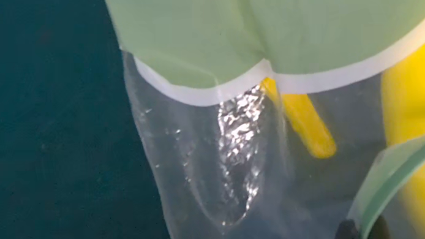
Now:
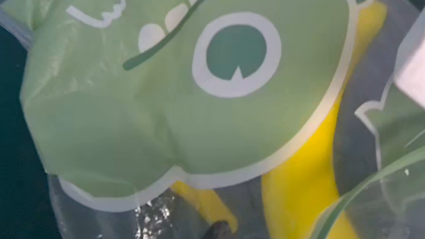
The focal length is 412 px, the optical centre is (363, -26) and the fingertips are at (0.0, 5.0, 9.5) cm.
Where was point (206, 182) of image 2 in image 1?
[298, 85]
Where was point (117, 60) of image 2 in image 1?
out of view
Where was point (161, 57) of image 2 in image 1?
out of view
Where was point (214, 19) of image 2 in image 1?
out of view
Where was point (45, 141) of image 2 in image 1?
[120, 12]
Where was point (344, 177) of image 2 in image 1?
out of view
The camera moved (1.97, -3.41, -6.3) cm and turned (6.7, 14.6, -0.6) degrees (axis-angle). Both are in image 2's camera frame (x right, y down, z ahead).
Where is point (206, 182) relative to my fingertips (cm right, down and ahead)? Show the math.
Match in image 1: (298, 85)
Lens distortion: small, but non-square pixels can throw off triangulation
Depth ≈ 16.8 cm
Right of the camera ≈ -6.4 cm
Down from the camera ≈ 7.9 cm
Offset = (right, down, depth) - fingertips = (-6.4, 7.9, 16.8) - (0.0, 5.0, 9.5) = (-6.4, 2.9, 7.3) cm
Would closing now pinch that exact spot? no
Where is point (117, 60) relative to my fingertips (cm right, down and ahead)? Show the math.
Match in image 1: out of view, so can't triangulate
Depth ≈ 18.2 cm
Right of the camera ≈ -10.9 cm
Down from the camera ≈ 3.6 cm
Offset = (right, down, depth) - fingertips = (-10.9, 3.6, 18.2) - (0.0, 5.0, 9.5) = (-10.9, -1.4, 8.7) cm
Would closing now pinch that exact spot? no
